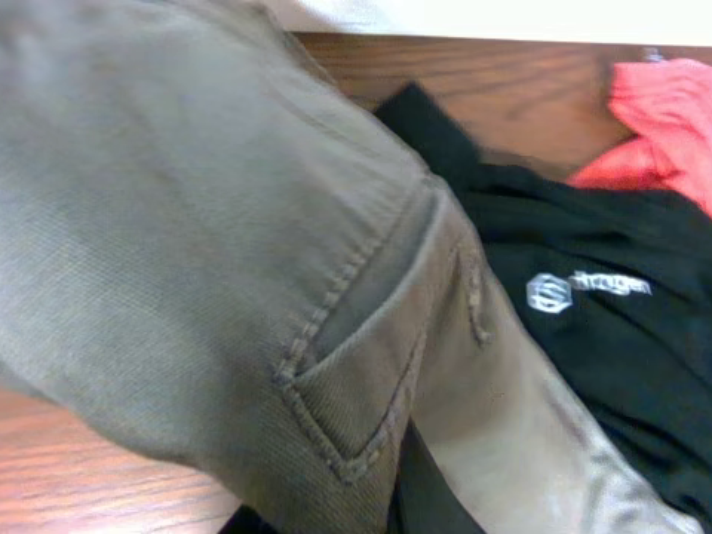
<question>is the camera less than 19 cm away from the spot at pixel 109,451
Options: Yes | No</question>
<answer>No</answer>
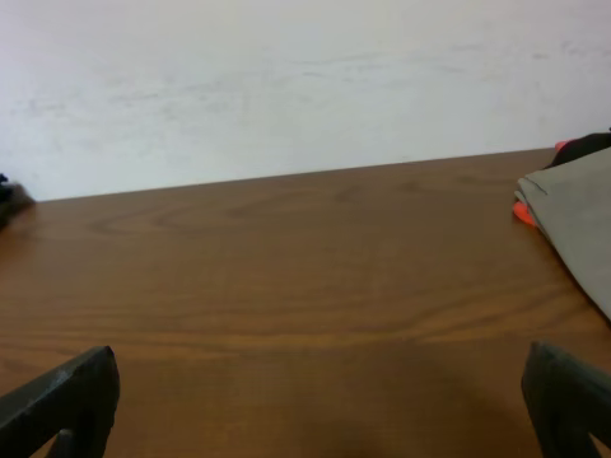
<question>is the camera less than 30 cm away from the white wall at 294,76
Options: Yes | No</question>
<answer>No</answer>
